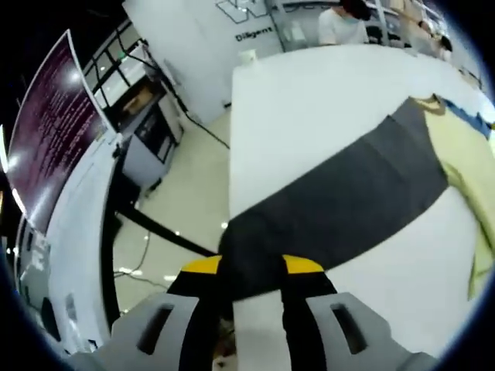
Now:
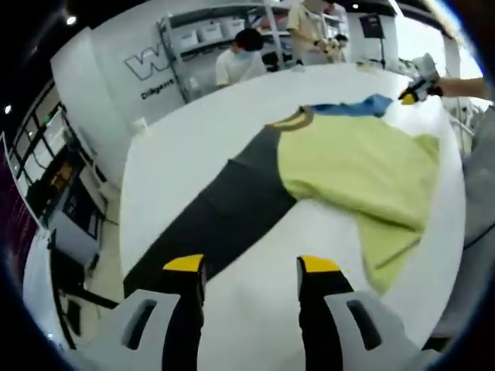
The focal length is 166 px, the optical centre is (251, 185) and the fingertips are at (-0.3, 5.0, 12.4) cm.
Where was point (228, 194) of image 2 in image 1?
[394, 151]
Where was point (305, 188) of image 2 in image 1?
[457, 177]
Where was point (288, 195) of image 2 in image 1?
[443, 176]
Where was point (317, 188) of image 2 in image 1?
[464, 182]
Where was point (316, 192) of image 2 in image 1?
[463, 184]
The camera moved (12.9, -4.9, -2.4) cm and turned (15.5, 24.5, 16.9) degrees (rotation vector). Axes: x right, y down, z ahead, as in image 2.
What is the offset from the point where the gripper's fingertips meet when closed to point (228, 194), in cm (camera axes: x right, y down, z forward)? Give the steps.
Same point in image 1: (394, 151)
Lens distortion: too large to triangulate
Estimated depth ≈ 25.3 cm
Right of the camera = (x − centre x) × depth ÷ focal length = (228 − 251) × 25.3 ÷ 166 = -3.5 cm
Down from the camera = (y − centre y) × depth ÷ focal length = (194 − 185) × 25.3 ÷ 166 = 1.4 cm
Offset = (right, down, depth) − fingertips = (-3.5, 1.4, 25.3) − (-0.3, 5.0, 12.4) = (-3.2, -3.6, 12.9) cm
Is that point where the fingertips would close? no
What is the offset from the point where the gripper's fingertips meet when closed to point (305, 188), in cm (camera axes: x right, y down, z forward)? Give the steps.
Same point in image 1: (457, 177)
Lens distortion: too large to triangulate
Estimated depth ≈ 21.3 cm
Right of the camera ≈ 7.3 cm
Down from the camera ≈ 0.4 cm
Offset = (right, down, depth) − fingertips = (7.3, 0.4, 21.3) − (-0.3, 5.0, 12.4) = (7.6, -4.6, 8.9) cm
Is that point where the fingertips would close? no
